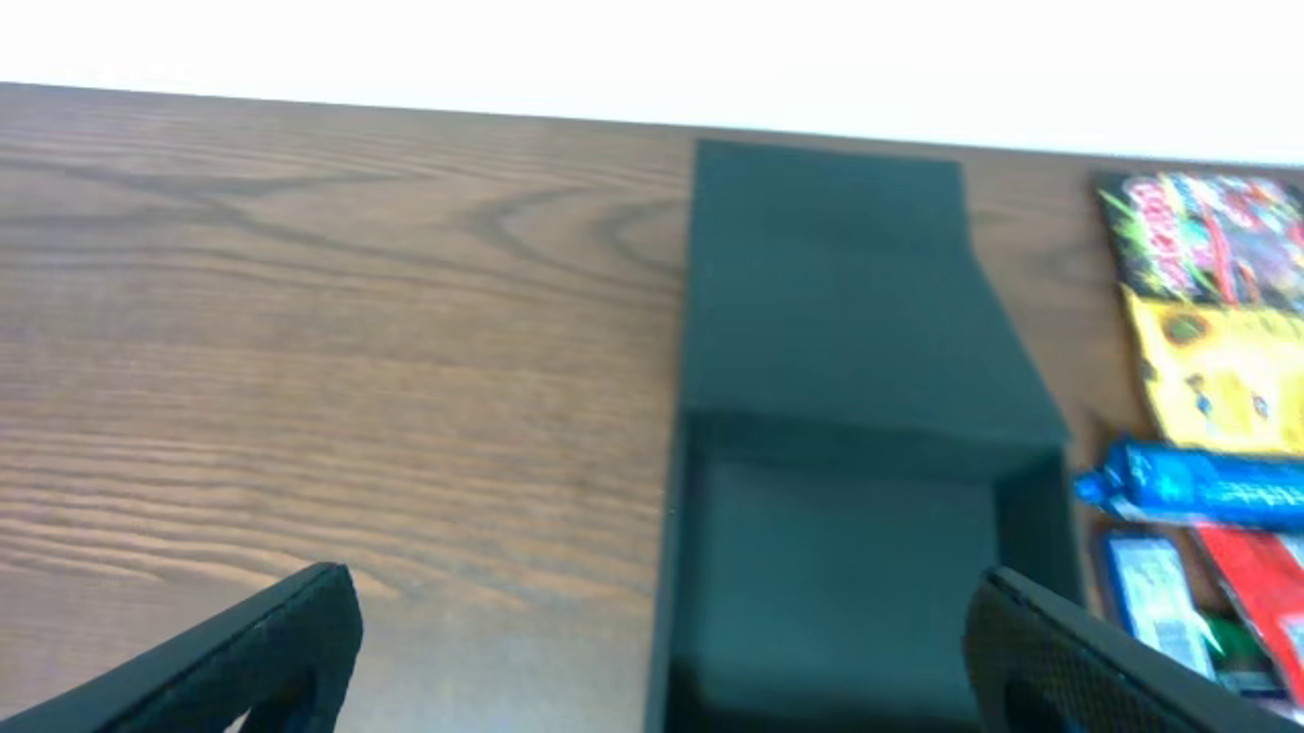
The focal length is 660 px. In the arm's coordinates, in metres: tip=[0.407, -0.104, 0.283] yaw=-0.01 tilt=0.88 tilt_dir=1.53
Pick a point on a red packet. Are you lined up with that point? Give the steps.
Red packet: at (1256, 558)
Spot straight below the gripper: (630, 645)
Error right in the picture ≈ 0.336 m
Error up in the picture ≈ 0.045 m
Picture right, in the arm's axes = (cos(yaw), sin(yaw)) = (cos(-0.01), sin(-0.01)) = (1.000, -0.010)
Picture up, in the arm's axes = (-sin(yaw), cos(yaw)) = (0.010, 1.000)
Move = error right · picture right + error up · picture up = 0.336 · (1.000, -0.010) + 0.045 · (0.010, 1.000) = (0.336, 0.042) m
Goal = tip + move = (0.407, -0.104) + (0.336, 0.042) = (0.743, -0.062) m
Length of the move = √(0.336² + 0.042²) = 0.339 m
Lined up (within 0.02 m)? 0.339 ≥ 0.02, so no
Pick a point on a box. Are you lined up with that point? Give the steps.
Box: at (866, 461)
Spot straight below the gripper: (630, 645)
Error right in the picture ≈ 0.133 m
Error up in the picture ≈ 0.099 m
Picture right, in the arm's axes = (cos(yaw), sin(yaw)) = (cos(-0.01), sin(-0.01)) = (1.000, -0.010)
Picture up, in the arm's axes = (-sin(yaw), cos(yaw)) = (0.010, 1.000)
Move = error right · picture right + error up · picture up = 0.133 · (1.000, -0.010) + 0.099 · (0.010, 1.000) = (0.134, 0.098) m
Goal = tip + move = (0.407, -0.104) + (0.134, 0.098) = (0.541, -0.006) m
Length of the move = √(0.134² + 0.098²) = 0.166 m
Lined up (within 0.02 m)? 0.166 ≥ 0.02, so no
